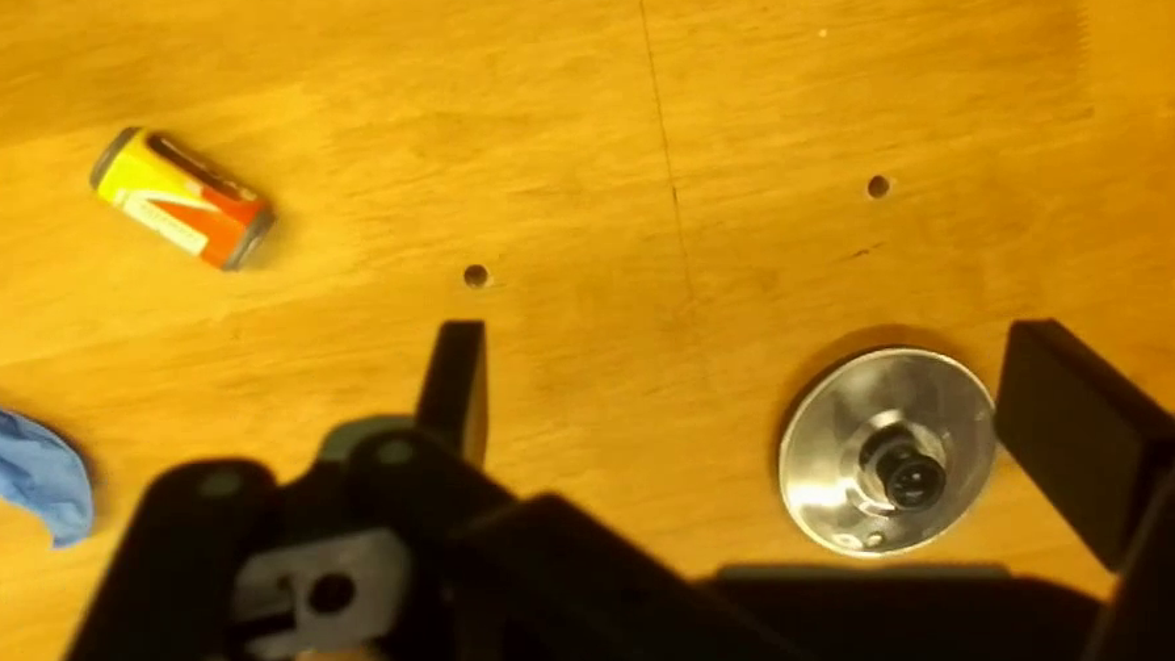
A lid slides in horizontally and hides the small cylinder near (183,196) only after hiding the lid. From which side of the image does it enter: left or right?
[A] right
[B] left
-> [A] right
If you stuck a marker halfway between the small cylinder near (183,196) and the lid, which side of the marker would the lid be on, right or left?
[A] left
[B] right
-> [B] right
